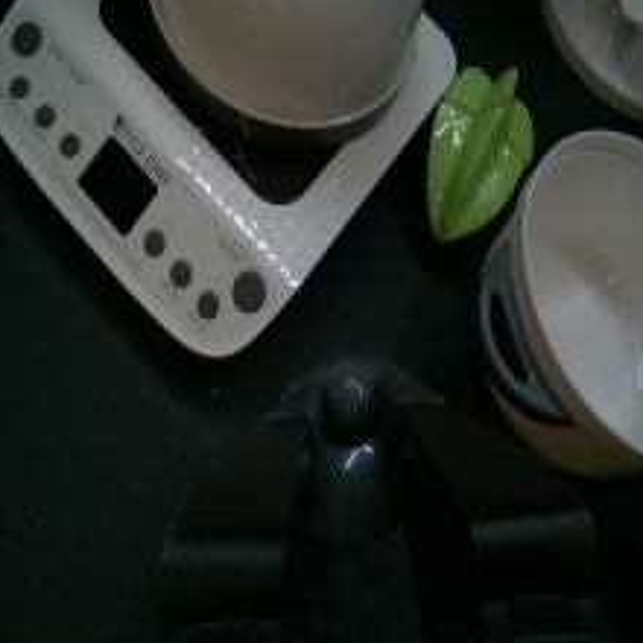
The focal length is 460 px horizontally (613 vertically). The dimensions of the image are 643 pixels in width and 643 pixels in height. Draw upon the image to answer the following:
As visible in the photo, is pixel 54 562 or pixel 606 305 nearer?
pixel 54 562

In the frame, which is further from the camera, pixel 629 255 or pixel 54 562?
pixel 629 255

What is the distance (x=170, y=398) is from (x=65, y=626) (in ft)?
0.22

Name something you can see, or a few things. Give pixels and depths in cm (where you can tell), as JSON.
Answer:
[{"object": "dark round kettle lid", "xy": [349, 434]}, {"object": "empty white bowl", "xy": [612, 293], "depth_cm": 22.5}]

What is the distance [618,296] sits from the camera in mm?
224

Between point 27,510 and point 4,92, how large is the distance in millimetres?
119

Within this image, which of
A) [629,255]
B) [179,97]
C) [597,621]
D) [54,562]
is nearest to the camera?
[597,621]

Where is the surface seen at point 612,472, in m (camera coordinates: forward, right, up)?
(0.171, 0.111, -0.043)

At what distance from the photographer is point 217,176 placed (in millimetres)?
177

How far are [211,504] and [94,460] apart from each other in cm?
10.9

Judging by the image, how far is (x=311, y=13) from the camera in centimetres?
16.4

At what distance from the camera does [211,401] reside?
18.1 centimetres

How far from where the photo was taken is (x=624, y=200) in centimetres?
20.9

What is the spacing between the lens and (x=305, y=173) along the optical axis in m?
0.18

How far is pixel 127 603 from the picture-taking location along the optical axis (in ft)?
0.50

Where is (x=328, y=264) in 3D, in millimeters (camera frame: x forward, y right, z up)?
(211, 3, 19)

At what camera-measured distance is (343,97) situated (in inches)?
7.02

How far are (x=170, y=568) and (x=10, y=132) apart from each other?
16.4 centimetres
